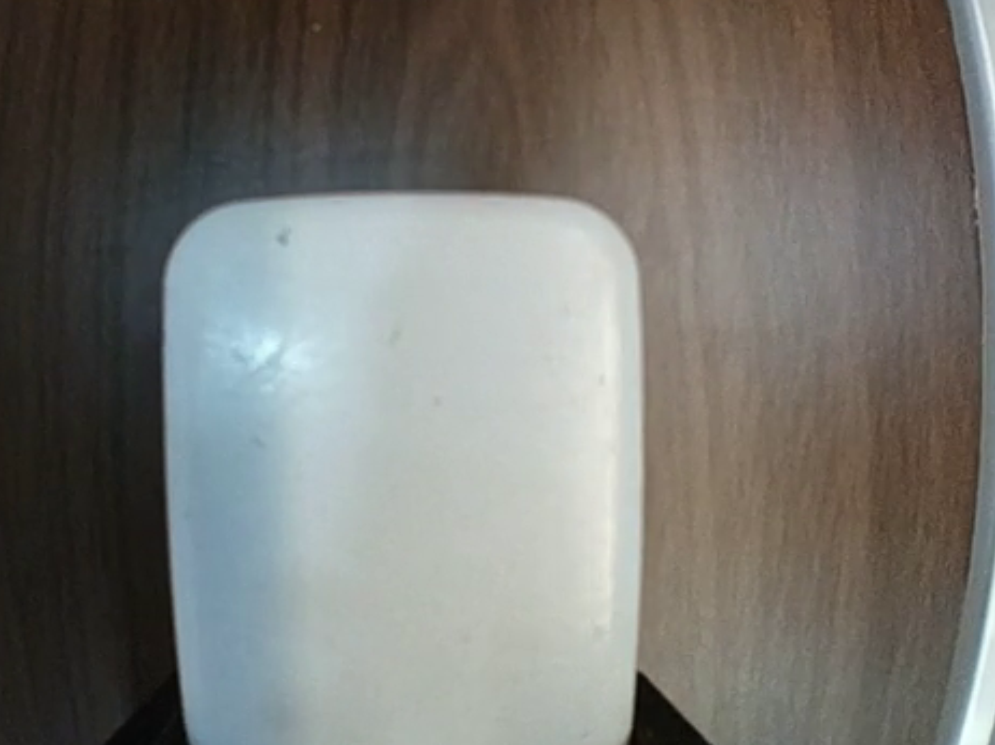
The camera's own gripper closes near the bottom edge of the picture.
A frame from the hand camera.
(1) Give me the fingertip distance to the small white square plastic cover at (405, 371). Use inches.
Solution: 2.1
